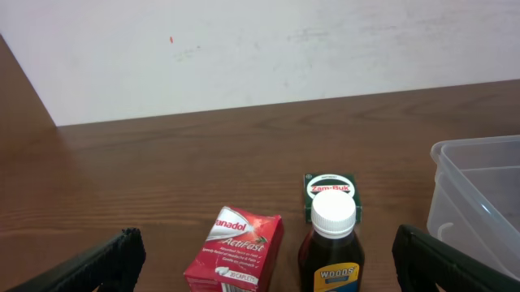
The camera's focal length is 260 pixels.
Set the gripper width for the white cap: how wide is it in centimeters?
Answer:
2.9 cm
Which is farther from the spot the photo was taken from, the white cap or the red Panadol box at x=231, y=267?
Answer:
The red Panadol box
